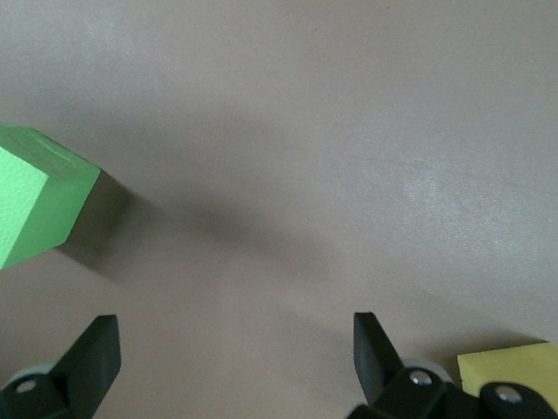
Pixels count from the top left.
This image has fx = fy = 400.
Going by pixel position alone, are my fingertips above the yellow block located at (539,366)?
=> yes
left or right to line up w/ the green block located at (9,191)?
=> left
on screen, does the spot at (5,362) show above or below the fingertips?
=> below
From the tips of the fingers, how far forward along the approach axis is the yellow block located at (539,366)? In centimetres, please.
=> 6.1 cm
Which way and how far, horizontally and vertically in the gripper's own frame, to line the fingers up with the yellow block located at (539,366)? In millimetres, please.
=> right 175 mm and down 62 mm
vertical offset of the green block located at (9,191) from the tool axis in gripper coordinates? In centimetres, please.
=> up 4.4 cm
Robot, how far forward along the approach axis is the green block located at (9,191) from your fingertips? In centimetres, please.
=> 5.7 cm
